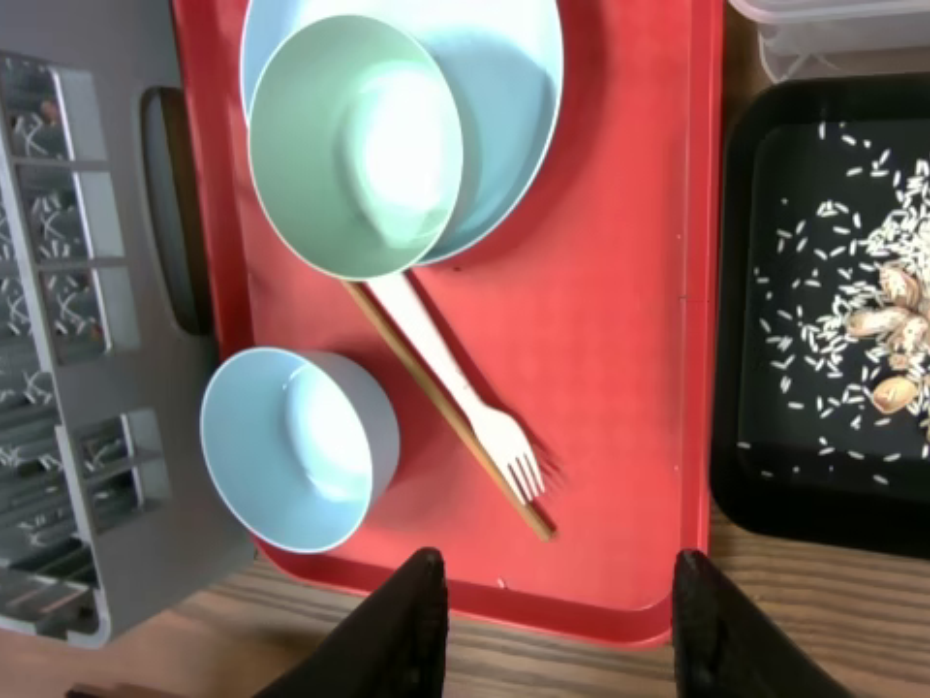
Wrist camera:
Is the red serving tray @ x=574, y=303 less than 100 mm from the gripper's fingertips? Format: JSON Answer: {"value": false}
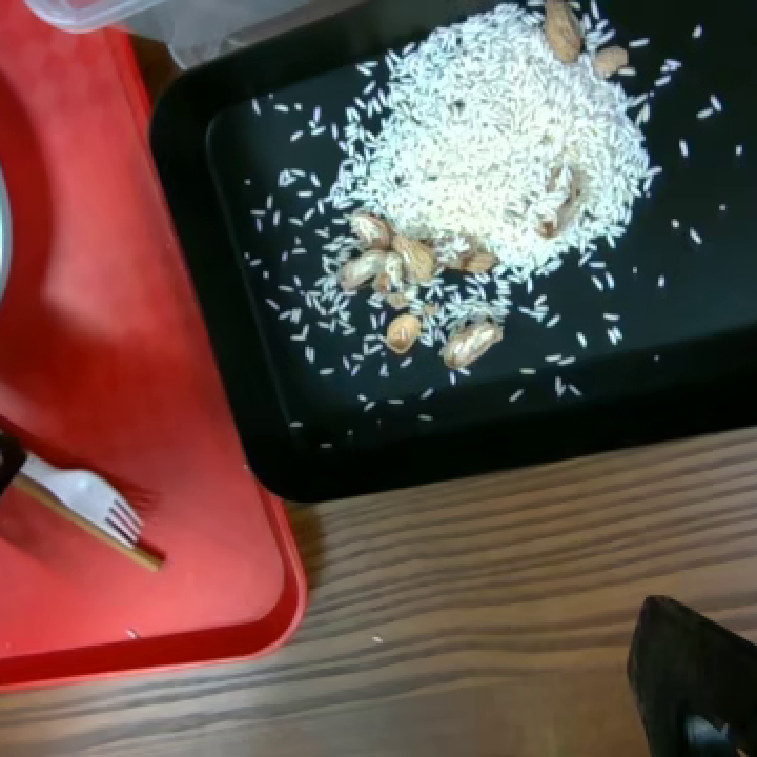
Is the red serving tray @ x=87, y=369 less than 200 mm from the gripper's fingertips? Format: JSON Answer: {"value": false}
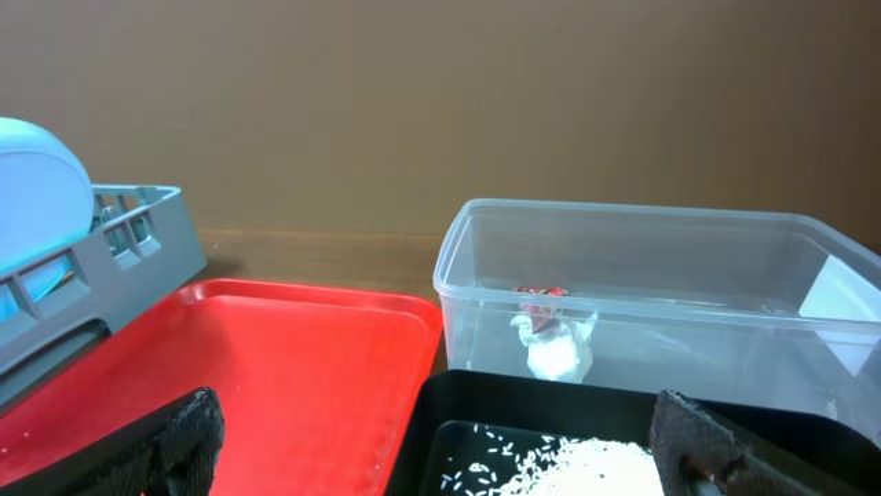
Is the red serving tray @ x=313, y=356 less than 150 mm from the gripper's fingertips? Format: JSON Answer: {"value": false}
